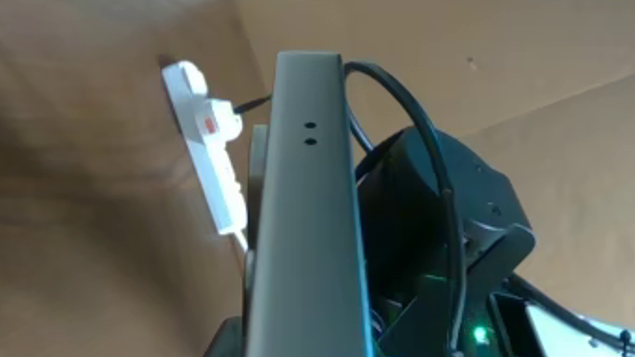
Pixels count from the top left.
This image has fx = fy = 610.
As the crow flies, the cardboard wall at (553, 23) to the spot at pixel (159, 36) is 628 mm.
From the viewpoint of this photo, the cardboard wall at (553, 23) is 965 mm away.
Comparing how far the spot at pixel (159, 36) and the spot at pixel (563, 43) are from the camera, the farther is the spot at pixel (563, 43).
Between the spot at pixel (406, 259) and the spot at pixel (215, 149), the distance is 503 mm.
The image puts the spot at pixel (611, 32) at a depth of 952 mm.
